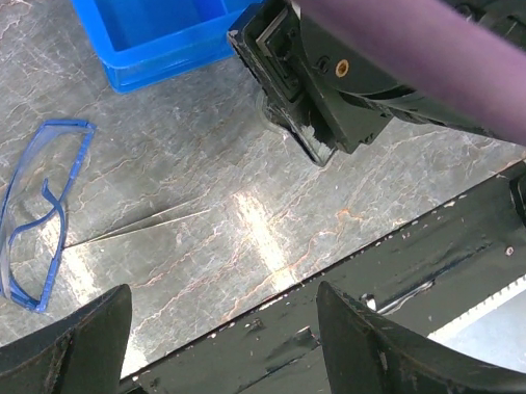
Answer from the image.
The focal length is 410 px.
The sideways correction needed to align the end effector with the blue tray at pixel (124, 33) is 7.7 cm to the left.
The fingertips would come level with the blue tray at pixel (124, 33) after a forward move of 24.0 cm.
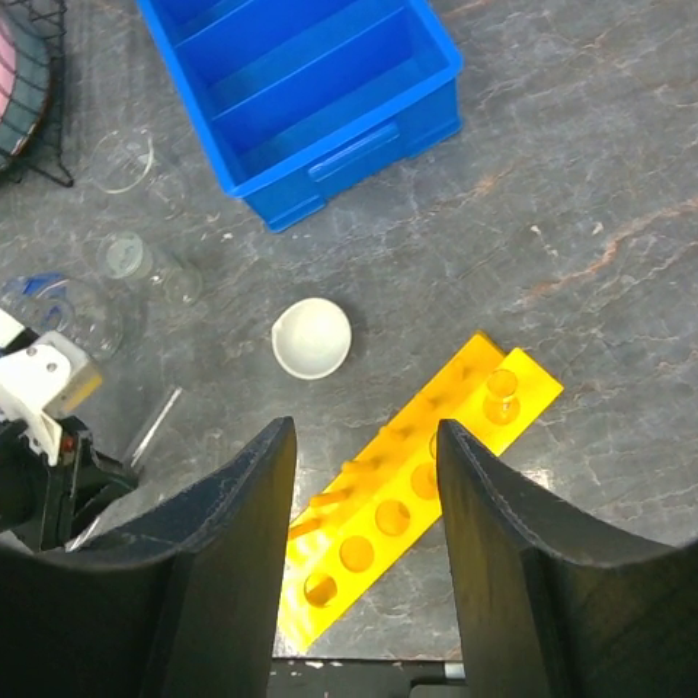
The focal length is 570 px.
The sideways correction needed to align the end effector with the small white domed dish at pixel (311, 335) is 4.6 cm to the left.
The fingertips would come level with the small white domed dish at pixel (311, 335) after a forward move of 23.0 cm.
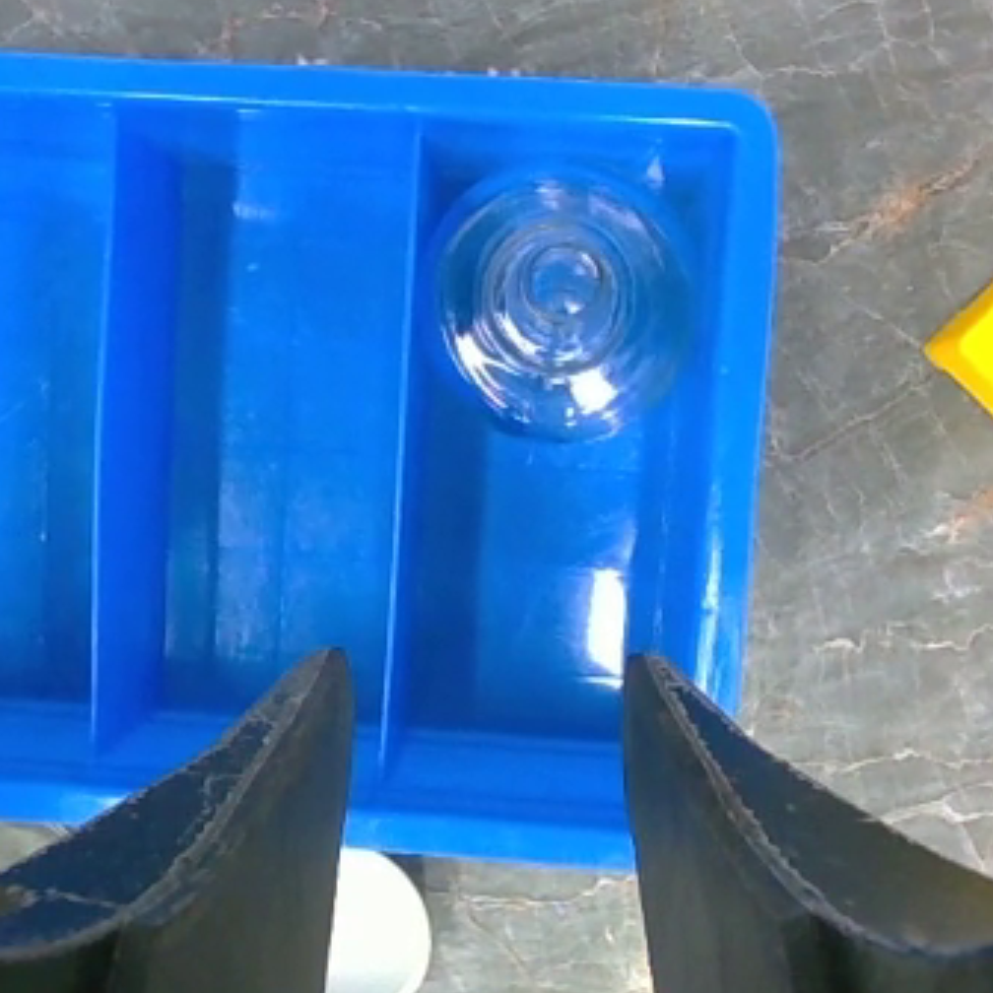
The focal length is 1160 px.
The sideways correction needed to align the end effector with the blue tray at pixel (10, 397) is 15.6 cm to the left.
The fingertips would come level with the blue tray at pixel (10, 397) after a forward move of 19.4 cm.
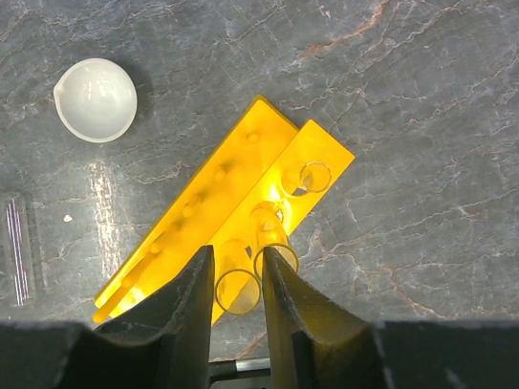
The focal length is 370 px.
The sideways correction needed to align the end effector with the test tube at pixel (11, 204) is 20.0 cm to the left.
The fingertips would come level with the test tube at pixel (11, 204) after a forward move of 13.0 cm.
